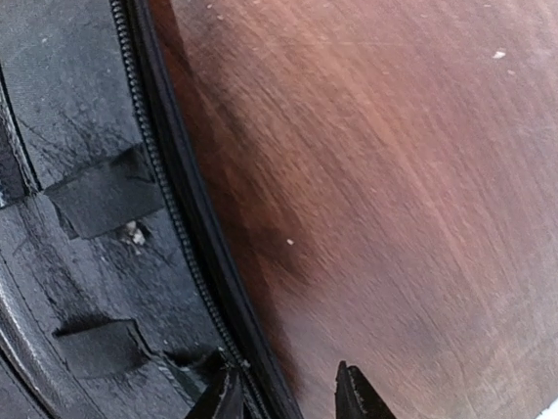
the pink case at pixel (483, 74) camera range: no pink case in view
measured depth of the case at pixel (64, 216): 8.7 cm
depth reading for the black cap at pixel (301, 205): not in view
